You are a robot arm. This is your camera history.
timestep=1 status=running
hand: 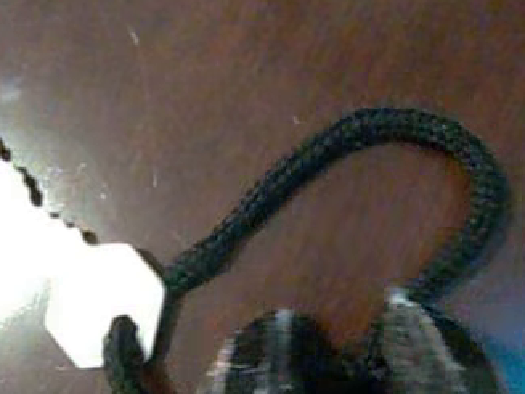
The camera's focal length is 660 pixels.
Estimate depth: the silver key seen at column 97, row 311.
Approx. 122mm.
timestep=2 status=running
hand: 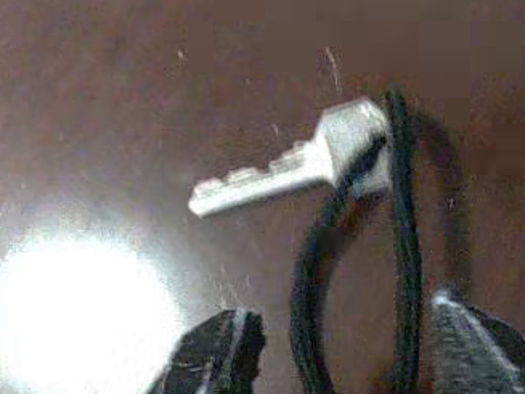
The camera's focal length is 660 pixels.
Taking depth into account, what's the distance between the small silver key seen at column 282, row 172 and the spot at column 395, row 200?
Approx. 30mm.
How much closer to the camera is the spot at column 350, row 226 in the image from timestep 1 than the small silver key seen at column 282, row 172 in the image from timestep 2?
42mm.
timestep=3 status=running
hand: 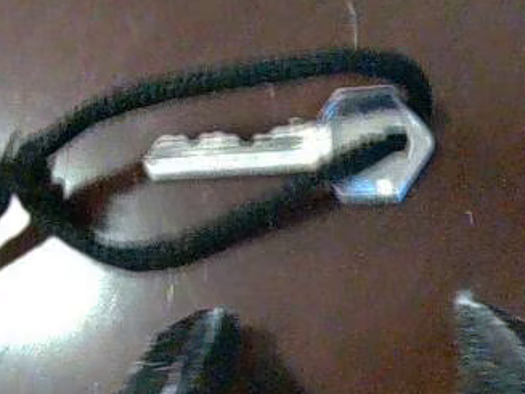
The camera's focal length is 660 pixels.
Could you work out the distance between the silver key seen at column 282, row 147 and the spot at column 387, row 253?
Approx. 30mm.
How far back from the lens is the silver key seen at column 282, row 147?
Approx. 134mm.
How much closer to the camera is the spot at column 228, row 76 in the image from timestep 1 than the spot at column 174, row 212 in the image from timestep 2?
40mm.
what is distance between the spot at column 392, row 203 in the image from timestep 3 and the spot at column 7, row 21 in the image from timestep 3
Approx. 103mm.
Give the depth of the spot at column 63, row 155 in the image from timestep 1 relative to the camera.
Approx. 131mm.
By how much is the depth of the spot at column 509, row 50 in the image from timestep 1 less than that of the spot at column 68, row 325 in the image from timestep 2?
46mm.
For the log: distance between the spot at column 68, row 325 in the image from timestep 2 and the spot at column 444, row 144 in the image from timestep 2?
Approx. 103mm.
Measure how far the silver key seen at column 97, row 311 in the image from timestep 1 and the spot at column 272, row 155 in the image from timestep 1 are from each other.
Approx. 44mm.
